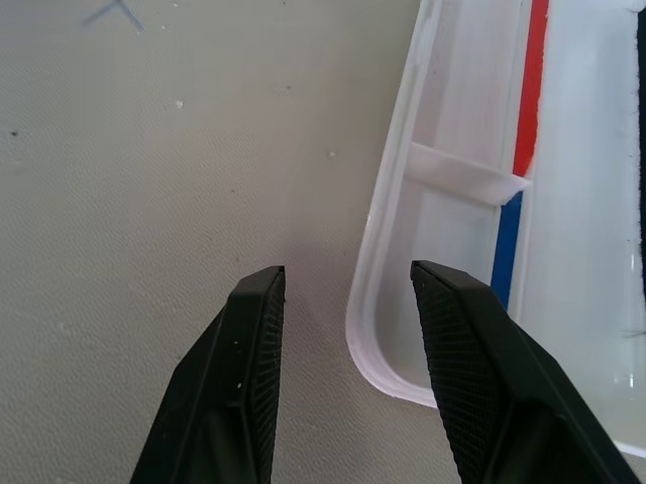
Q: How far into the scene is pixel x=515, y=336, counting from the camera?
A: Maybe 7 centimeters.
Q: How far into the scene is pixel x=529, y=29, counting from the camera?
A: Maybe 16 centimeters.
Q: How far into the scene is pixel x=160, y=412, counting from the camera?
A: Maybe 6 centimeters.
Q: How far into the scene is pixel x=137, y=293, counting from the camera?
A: Maybe 11 centimeters.
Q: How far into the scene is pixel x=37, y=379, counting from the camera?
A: Maybe 10 centimeters.
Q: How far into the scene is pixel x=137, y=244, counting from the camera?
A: Maybe 11 centimeters.
